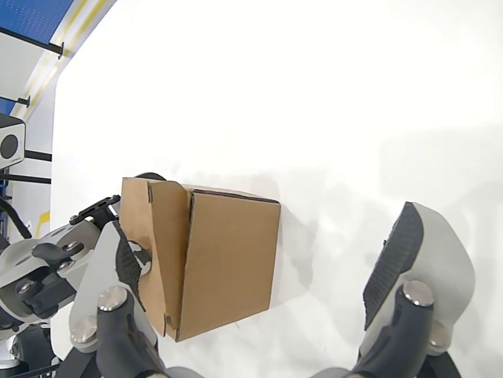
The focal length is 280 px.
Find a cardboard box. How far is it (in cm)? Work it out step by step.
Location: (212, 244)
Edges: (186, 337), (202, 187)
Size in pixels = sqrt((202 - 186)^2 + (337 - 187)^2) = 151 px
True size ≈ 8.5 cm
Depth = focal length * true size / size in pixels = 280 * 8.5 / 151 = 15.8 cm
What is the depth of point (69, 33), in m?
1.839
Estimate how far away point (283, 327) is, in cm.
20.1
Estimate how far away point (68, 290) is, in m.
0.164
